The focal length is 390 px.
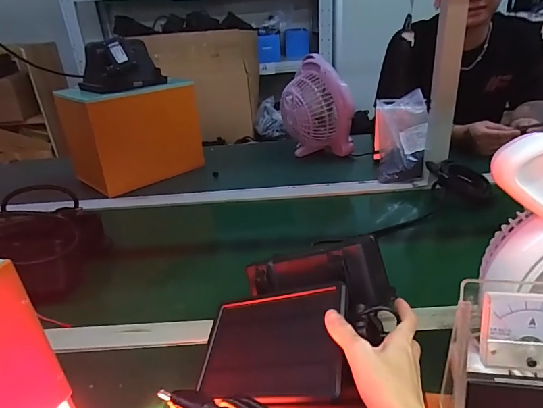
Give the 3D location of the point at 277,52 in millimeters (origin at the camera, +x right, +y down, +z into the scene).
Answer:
(38, -1000, 2545)

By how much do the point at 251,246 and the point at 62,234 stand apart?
569 mm

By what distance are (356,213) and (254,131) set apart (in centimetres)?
116.1

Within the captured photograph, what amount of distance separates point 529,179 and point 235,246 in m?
0.825

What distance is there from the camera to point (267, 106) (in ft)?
7.016

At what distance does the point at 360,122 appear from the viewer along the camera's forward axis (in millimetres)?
2175

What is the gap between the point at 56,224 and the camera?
58.2 cm

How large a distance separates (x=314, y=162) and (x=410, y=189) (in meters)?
0.333

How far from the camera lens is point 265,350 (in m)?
0.435

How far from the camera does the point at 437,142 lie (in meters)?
0.884

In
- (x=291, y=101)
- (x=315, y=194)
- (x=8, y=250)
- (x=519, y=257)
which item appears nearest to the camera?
(x=519, y=257)

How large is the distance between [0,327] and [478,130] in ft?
3.712

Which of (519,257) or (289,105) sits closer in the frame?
(519,257)

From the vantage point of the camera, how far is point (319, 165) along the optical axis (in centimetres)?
116.6

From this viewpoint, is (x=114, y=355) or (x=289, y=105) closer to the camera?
(x=114, y=355)

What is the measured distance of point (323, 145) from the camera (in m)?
1.151

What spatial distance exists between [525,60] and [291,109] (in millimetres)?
875

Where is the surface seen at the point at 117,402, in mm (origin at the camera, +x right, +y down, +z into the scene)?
(-191, 246, 478)

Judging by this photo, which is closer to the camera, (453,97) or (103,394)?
(103,394)

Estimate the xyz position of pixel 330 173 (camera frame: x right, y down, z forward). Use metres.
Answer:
(0.175, -0.089, 1.141)

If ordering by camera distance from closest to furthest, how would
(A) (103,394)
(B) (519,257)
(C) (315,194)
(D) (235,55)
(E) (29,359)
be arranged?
(E) (29,359), (B) (519,257), (A) (103,394), (C) (315,194), (D) (235,55)

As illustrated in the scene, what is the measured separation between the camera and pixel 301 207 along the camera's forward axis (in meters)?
1.123

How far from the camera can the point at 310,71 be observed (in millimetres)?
1085
